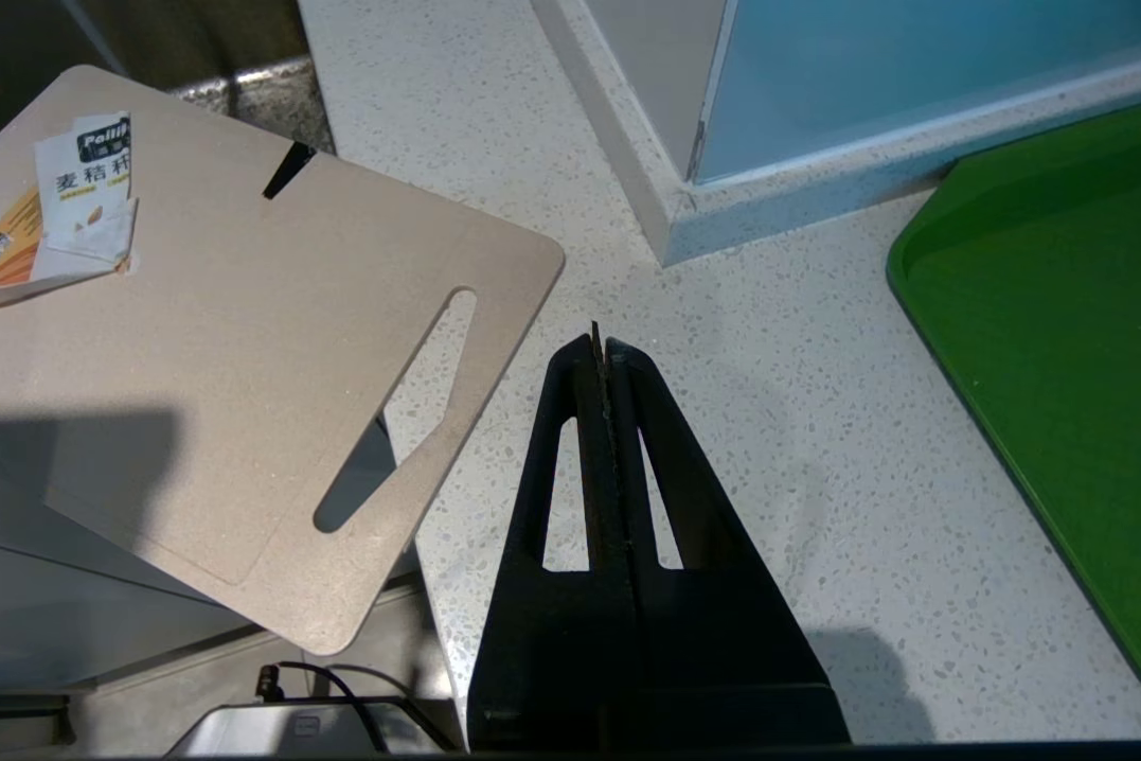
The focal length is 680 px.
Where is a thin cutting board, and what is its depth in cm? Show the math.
Position in the image: (165, 393)
Endpoints: (71, 517), (282, 138)
Apparent size = sqrt((282 - 71)^2 + (517 - 138)^2) = 434 px
Actual size ≈ 25.0 cm
Distance from the camera = focal length * actual size / apparent size = 680 * 25.0 / 434 = 39.2 cm
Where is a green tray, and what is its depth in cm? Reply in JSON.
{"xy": [1050, 261], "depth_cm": 37.3}
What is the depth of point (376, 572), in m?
0.32
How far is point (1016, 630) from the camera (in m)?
0.29
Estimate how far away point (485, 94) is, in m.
0.44
